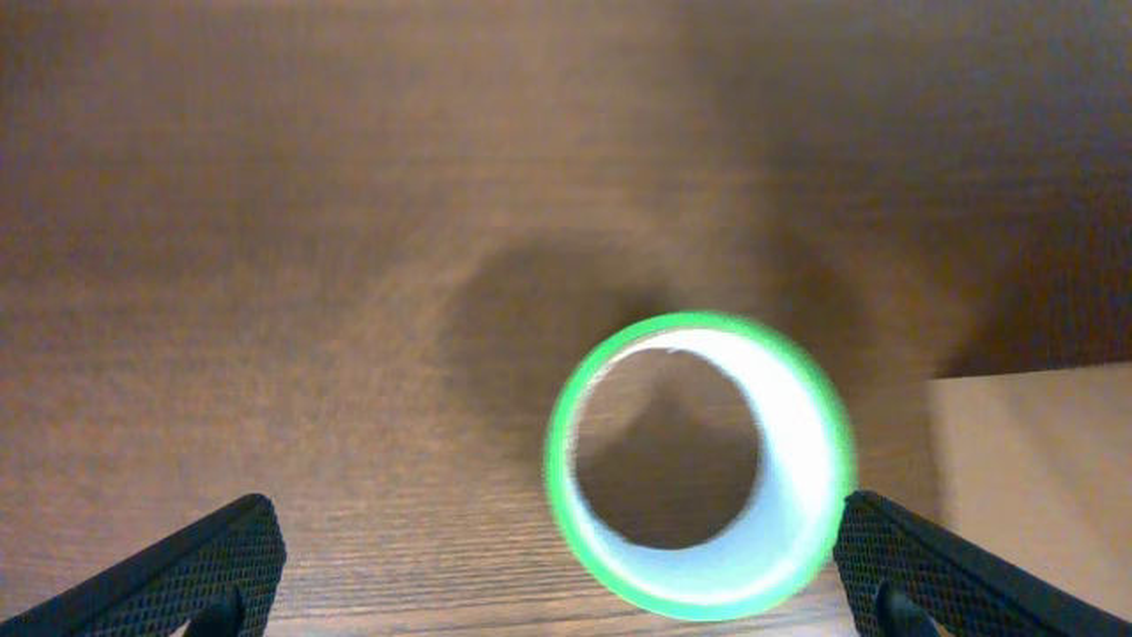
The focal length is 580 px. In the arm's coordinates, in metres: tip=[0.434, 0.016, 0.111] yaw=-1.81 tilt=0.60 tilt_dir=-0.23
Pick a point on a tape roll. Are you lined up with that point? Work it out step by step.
Tape roll: at (717, 581)
Where the gripper would land if lowered straight down: (565, 472)
Gap right in the image: about 0.047 m
Gap up in the image: about -0.034 m
Image right, in the arm's axes = (cos(yaw), sin(yaw)) = (cos(-1.81), sin(-1.81)) = (-0.237, -0.972)
Image up, in the arm's axes = (-sin(yaw), cos(yaw)) = (0.972, -0.237)
Move = gap right * image right + gap up * image up = 0.047 * (-0.237, -0.972) + (-0.034) * (0.972, -0.237) = (-0.044, -0.038) m
New position = tip + move = (0.434, 0.016) + (-0.044, -0.038) = (0.390, -0.022) m
Length of the move = sqrt((-0.044)^2 + (-0.038)^2) = 0.058 m
Lined up (within 0.02 m)? 0.058 >= 0.02, so no
